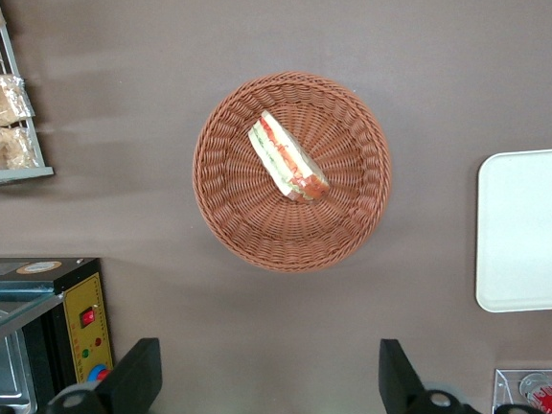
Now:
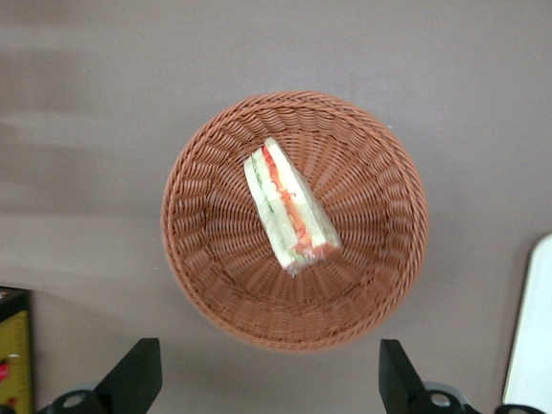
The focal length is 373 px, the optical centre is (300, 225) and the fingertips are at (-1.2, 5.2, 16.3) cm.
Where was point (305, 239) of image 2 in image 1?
[298, 173]
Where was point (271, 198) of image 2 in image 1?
[271, 152]
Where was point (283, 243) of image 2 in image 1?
[283, 179]
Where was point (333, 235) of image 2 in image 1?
[321, 176]
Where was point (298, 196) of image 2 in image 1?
[290, 147]
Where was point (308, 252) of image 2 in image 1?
[301, 182]
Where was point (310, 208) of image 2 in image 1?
[301, 155]
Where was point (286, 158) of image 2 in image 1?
[278, 123]
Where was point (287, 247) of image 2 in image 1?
[285, 181]
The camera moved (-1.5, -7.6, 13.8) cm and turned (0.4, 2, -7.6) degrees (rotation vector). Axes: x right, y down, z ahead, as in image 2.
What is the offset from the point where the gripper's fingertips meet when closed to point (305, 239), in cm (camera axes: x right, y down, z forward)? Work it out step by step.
Same point in image 1: (298, 173)
Lens distortion: small
Corrected for the turn = (298, 173) rotated by (-0.4, -2, 7.6) degrees = (292, 175)
Parallax in y = 175 − 239 = -64 px
Pixels from centre = 175 − 225 = -50 px
Depth = (focal length × move down − pixels from centre × move ahead) ÷ parallax = (373 × (-7.6) − (-50) × 13.8) ÷ (-64) = (-2834.8 − (-690)) ÷ (-64) = -2144.8 ÷ (-64) = 33.5 cm
Right of the camera = (x − centre x) × depth ÷ focal length = (305 − 300) × 33.5 ÷ 373 = 0.4 cm
Down from the camera = (y − centre y) × depth ÷ focal length = (239 − 225) × 33.5 ÷ 373 = 1.3 cm
From the fingertips = (right, down, depth) − fingertips = (0.4, 1.3, 33.5) − (-1.2, 5.2, 16.3) = (1.6, -3.9, 17.2) cm
Would closing now pinch that exact spot? no
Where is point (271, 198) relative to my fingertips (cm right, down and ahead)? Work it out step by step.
Same point in image 1: (271, 152)
Lens distortion: small
Corrected for the turn = (271, 152) rotated by (-0.4, -2, 7.6) degrees = (268, 150)
Parallax in y = 150 − 198 = -48 px
Pixels from centre = 150 − 225 = -75 px
Depth = (focal length × move down − pixels from centre × move ahead) ÷ parallax = (373 × (-7.6) − (-75) × 13.8) ÷ (-48) = (-2834.8 − (-1035)) ÷ (-48) = -1799.8 ÷ (-48) = 37.5 cm
Right of the camera = (x − centre x) × depth ÷ focal length = (271 − 300) × 37.5 ÷ 373 = -2.9 cm
Down from the camera = (y − centre y) × depth ÷ focal length = (198 − 225) × 37.5 ÷ 373 = -2.7 cm
From the fingertips = (right, down, depth) − fingertips = (-2.9, -2.7, 37.5) − (-1.2, 5.2, 16.3) = (-1.7, -7.9, 21.2) cm
Would closing now pinch that exact spot? no
